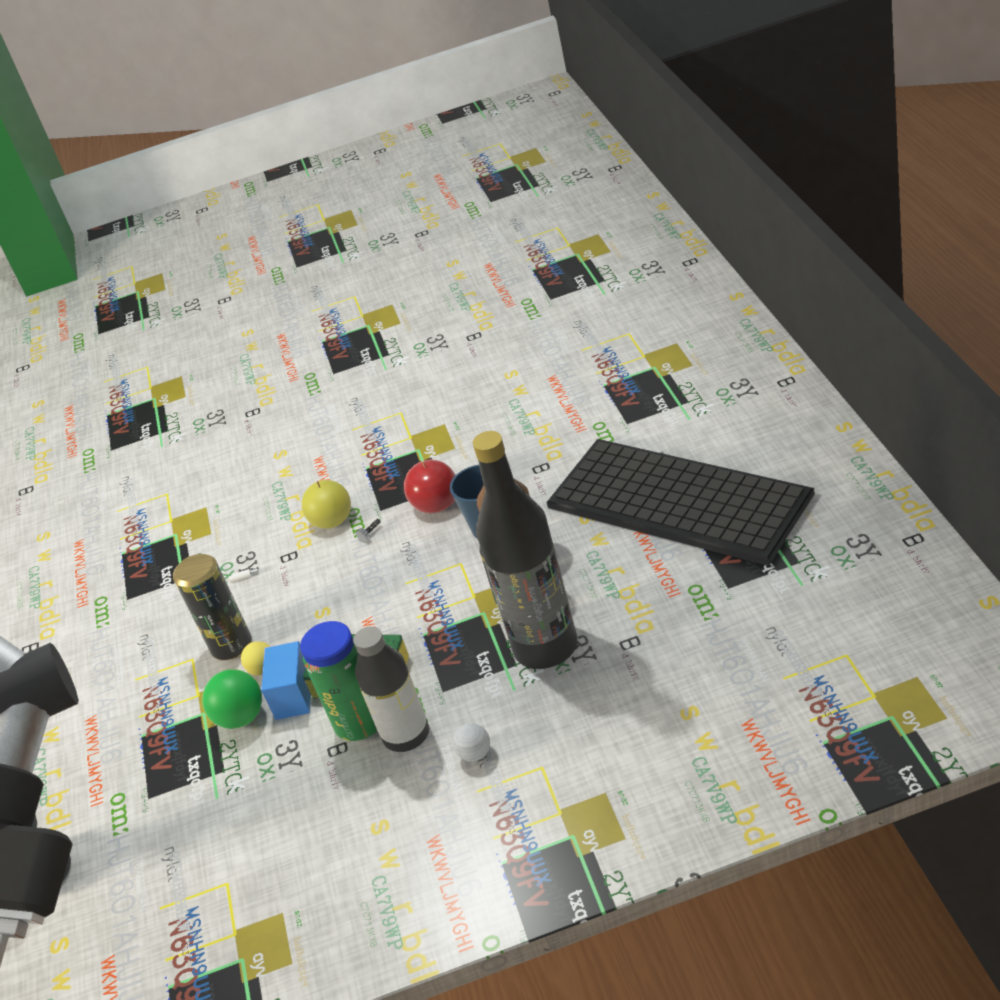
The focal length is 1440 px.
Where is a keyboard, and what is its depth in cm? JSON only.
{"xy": [683, 500], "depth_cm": 174.2}
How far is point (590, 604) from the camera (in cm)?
166.8
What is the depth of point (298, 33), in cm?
459.1
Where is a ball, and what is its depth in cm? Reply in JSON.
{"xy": [254, 657], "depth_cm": 167.0}
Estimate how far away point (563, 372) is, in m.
2.021
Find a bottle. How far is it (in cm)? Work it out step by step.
Pixel: (522, 563)
Endpoints: (484, 558), (552, 540)
Size in the image = √((552 − 484)² + (558 − 540)²) = 70 px
Physical size ≈ 7.5 cm
Depth = focal length × physical size / size in the image = 1440 × 7.5 / 70 = 154.3 cm
